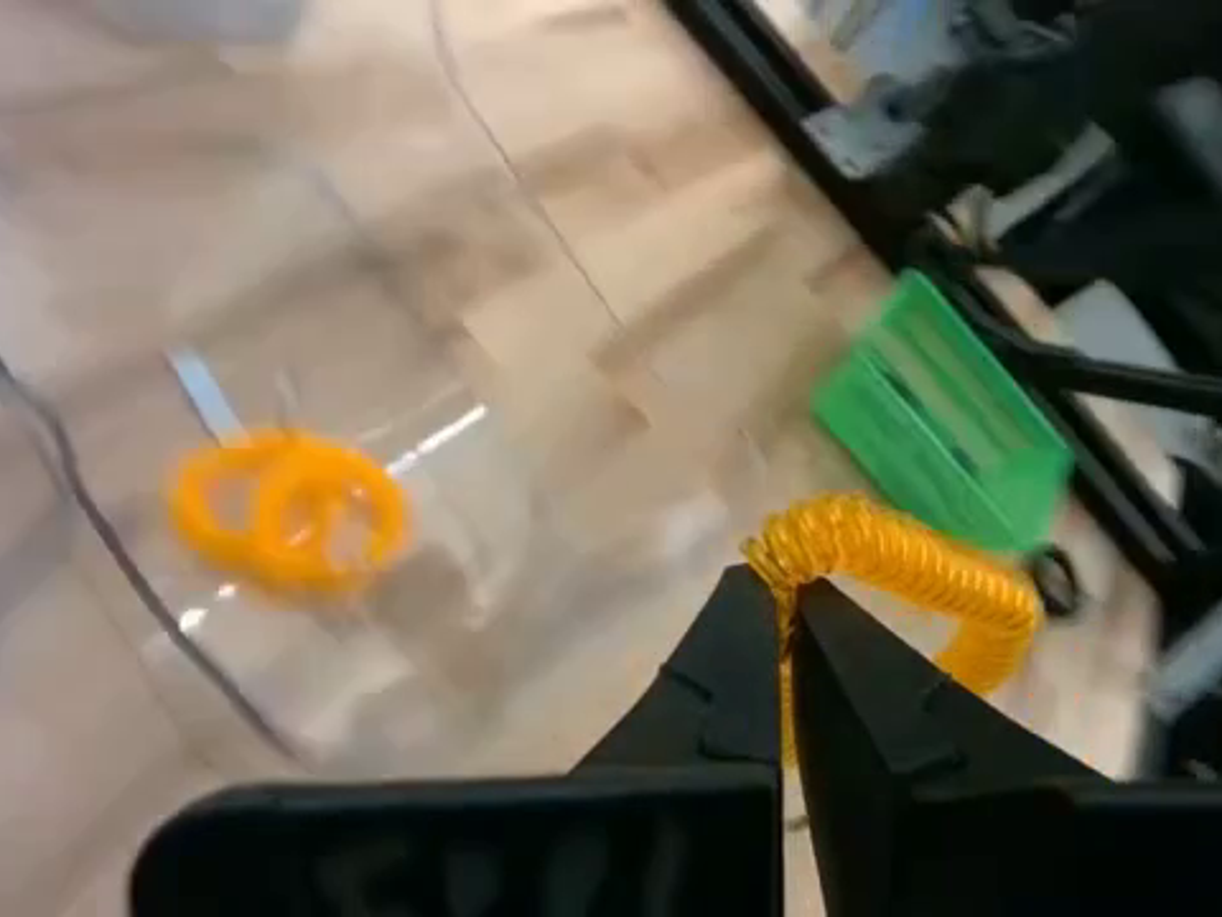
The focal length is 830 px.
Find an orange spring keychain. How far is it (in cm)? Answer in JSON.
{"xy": [314, 480], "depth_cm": 27.6}
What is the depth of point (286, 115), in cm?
34.8
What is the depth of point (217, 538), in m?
0.25
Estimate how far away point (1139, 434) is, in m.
0.71
